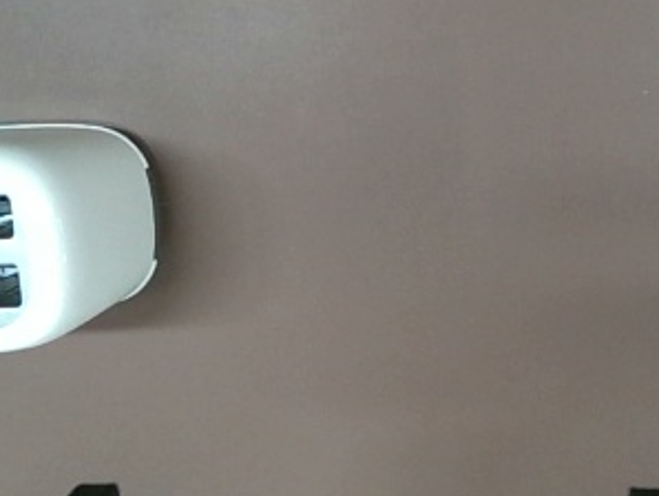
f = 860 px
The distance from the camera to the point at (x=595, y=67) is twenty-four inches.
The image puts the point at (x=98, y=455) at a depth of twenty-eight inches.
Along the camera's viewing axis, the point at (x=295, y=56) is twenty-five inches out.
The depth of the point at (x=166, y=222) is twenty-seven inches.
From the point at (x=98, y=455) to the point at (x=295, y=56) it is fourteen inches.
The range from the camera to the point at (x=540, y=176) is twenty-five inches.
